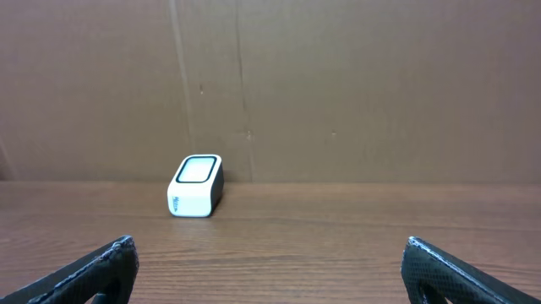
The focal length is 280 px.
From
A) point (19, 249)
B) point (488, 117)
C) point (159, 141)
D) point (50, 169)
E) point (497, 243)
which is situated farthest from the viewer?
point (50, 169)

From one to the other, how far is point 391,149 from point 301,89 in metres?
0.233

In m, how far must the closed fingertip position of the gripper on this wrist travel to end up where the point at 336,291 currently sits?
0.298

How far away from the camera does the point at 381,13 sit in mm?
517

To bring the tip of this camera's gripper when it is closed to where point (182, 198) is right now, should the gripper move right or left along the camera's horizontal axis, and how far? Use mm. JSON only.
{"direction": "left", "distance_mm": 165}

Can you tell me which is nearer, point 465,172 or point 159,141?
point 465,172

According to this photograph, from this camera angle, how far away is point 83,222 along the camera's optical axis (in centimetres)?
55.4

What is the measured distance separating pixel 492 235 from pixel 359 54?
0.384 meters

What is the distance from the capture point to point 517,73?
0.505 metres

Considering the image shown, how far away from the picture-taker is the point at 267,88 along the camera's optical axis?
604 millimetres

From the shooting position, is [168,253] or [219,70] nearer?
[168,253]

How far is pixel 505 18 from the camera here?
1.585 feet

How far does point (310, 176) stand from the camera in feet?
2.110

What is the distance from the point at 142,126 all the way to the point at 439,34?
68.3 centimetres

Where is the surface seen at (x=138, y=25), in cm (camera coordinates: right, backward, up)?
(-29.3, -61.5, 28.3)

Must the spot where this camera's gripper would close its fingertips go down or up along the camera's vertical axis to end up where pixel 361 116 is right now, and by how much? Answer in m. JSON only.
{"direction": "up", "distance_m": 0.109}

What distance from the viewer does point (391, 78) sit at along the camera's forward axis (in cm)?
55.0

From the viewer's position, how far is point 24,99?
0.740m

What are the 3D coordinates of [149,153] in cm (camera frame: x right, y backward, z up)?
(-30.9, -71.2, -0.6)

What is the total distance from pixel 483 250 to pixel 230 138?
1.672 feet

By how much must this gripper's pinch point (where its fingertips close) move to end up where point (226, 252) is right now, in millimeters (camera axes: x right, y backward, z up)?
(-64, -334, -125)

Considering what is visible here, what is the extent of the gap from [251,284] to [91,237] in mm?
330

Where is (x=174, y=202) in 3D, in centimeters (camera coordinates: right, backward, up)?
(-18.1, -53.2, -10.0)

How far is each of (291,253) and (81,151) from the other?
0.666m

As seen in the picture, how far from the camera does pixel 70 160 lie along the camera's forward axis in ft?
2.533

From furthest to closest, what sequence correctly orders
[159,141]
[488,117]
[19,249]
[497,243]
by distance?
[159,141] → [488,117] → [19,249] → [497,243]
